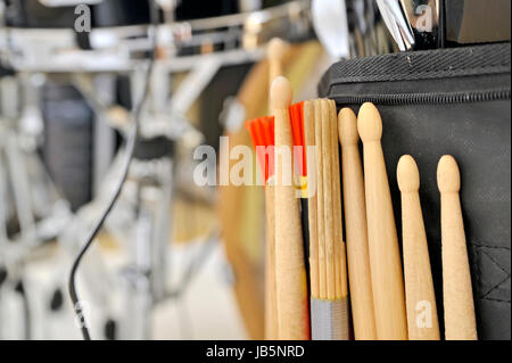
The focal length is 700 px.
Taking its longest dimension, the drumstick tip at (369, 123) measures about 1.6 centimetres.
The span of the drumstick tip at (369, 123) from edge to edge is 1.0 centimetres.
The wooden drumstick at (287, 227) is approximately 1.2 centimetres in width.
